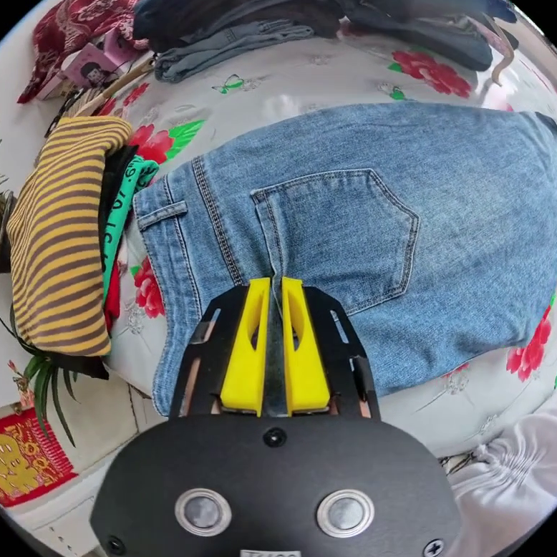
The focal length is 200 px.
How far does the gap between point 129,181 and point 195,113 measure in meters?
0.155

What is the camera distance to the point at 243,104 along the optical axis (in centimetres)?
23.0

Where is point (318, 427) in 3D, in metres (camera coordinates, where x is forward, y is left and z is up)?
(0.048, -0.012, -0.043)

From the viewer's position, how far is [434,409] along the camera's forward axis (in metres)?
0.164

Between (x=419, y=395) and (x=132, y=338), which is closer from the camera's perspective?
(x=419, y=395)

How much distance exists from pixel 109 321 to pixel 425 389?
1.426 ft

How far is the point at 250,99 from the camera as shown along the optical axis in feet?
0.749

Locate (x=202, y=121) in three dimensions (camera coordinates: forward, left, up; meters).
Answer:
(0.241, 0.117, 0.242)

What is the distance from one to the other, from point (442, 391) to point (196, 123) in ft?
1.629

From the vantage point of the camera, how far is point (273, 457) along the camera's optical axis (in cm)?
4.1

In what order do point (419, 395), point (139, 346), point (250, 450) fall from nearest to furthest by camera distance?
1. point (250, 450)
2. point (419, 395)
3. point (139, 346)

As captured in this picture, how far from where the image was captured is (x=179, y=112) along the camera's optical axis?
253 millimetres

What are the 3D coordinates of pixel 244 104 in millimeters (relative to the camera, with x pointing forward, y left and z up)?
(230, 50, 256)

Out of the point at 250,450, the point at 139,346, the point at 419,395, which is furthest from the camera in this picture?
the point at 139,346

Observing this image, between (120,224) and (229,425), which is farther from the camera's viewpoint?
(120,224)

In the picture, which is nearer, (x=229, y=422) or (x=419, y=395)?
(x=229, y=422)

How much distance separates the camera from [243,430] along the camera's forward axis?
4.7 centimetres

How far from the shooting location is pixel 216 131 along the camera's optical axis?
9.25 inches

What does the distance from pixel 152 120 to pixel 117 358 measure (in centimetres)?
43.2

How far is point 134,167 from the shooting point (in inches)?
8.53

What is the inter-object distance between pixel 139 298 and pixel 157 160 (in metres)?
0.214

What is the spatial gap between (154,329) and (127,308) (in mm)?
66

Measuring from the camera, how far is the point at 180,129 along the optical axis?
0.814 feet
